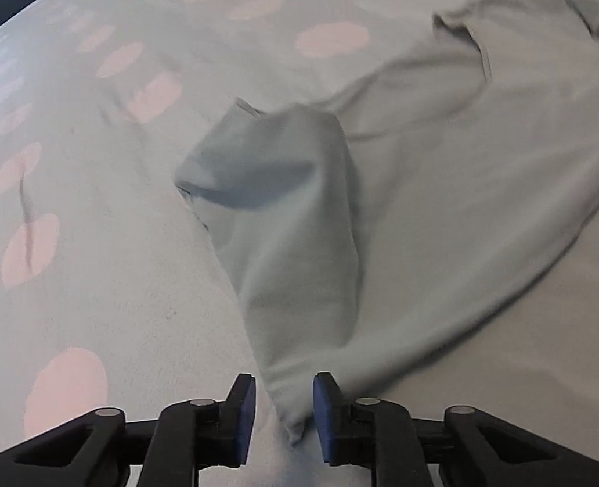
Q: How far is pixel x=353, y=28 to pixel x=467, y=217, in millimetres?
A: Best guess: 262 millimetres.
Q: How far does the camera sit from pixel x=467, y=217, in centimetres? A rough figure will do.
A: The camera is 24 centimetres from pixel x=467, y=217.
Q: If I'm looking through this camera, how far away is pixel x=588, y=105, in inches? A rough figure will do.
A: It's about 11 inches away.
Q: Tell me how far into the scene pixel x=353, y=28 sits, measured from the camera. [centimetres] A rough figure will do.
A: It's about 40 centimetres away.
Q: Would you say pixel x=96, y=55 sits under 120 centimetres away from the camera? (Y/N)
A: Y
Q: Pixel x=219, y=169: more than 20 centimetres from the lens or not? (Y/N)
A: Y
